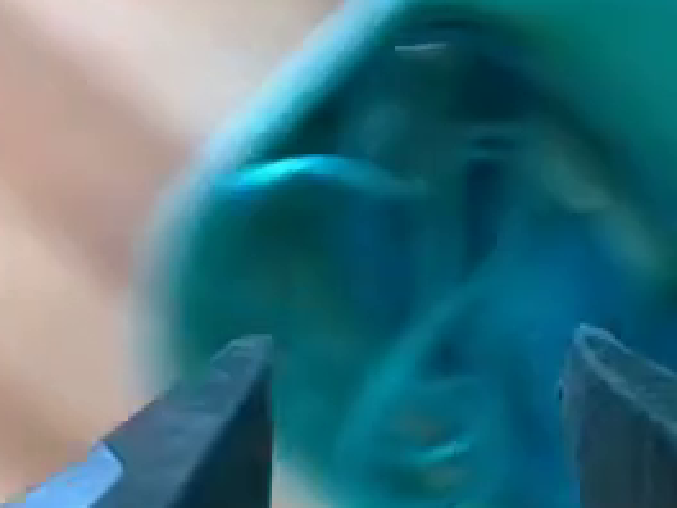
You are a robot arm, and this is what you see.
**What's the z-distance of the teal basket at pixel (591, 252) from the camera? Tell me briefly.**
167 mm from the camera.

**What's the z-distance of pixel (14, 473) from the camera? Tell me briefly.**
166 mm from the camera.

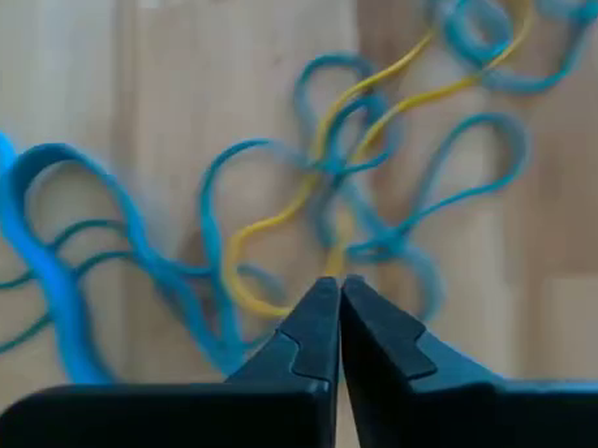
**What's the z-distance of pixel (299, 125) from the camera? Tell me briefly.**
158 mm from the camera.

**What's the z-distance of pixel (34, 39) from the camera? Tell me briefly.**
178 mm from the camera.

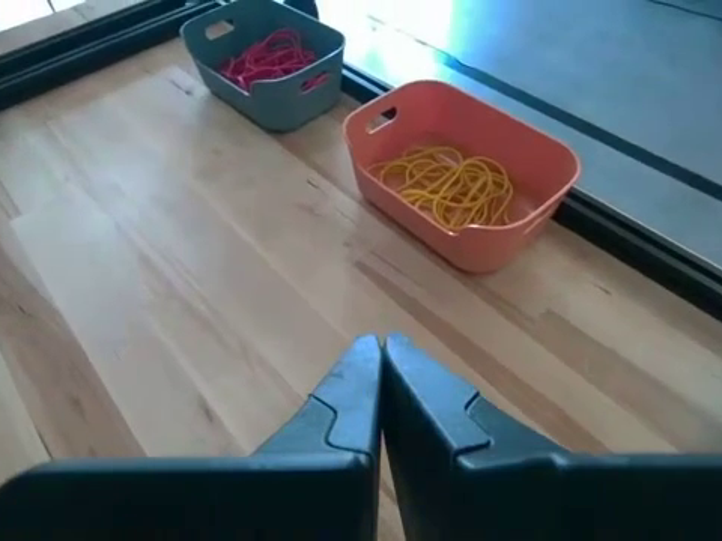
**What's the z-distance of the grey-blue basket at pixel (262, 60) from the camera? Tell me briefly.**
464 mm from the camera.

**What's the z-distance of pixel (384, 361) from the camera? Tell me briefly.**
88 mm from the camera.

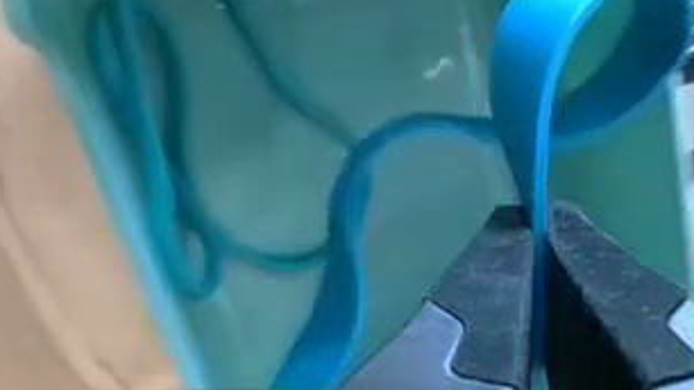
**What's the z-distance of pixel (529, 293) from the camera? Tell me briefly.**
76 mm from the camera.

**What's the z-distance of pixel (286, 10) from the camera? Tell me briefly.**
164 mm from the camera.

